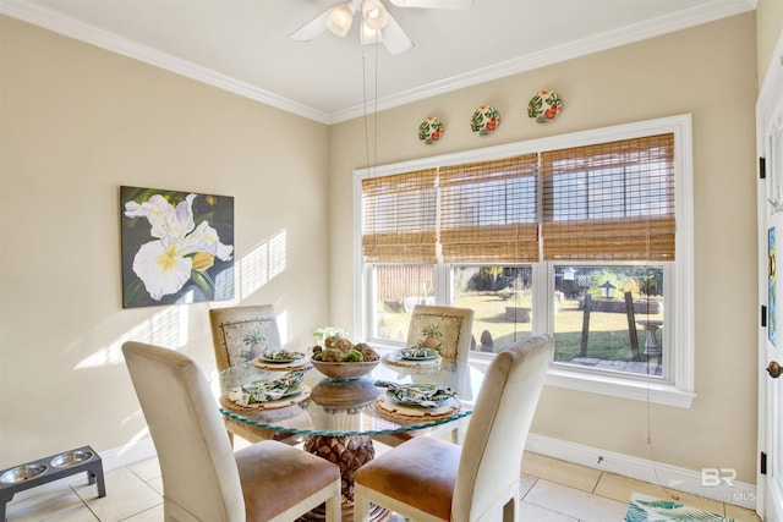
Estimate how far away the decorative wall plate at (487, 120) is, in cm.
325.8
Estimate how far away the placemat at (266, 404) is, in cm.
174.8
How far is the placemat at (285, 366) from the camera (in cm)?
234.4
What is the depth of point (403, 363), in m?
2.41
